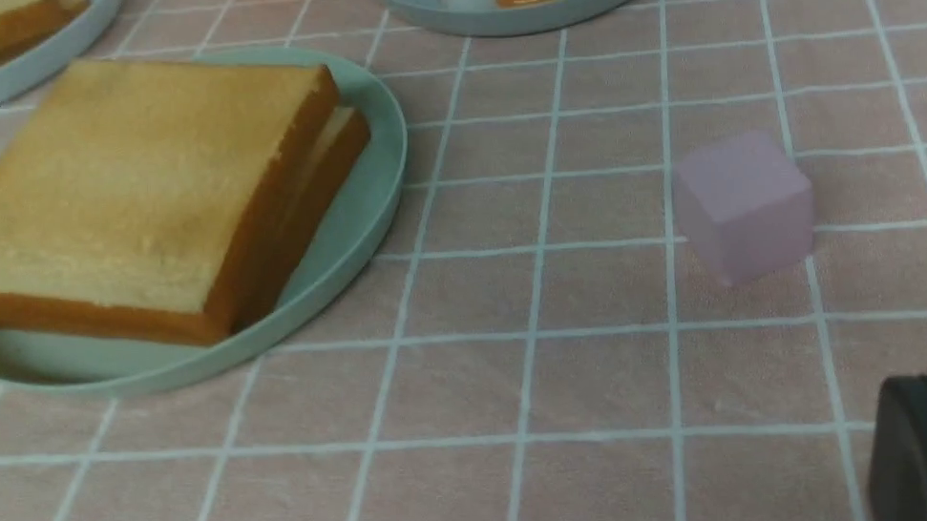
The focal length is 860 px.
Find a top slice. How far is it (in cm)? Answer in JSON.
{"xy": [126, 202], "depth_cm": 29.7}
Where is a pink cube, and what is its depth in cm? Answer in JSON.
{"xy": [741, 190], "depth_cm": 27.8}
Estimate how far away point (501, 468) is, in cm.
26.0
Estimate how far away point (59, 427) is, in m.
0.293
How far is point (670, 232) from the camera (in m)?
0.317
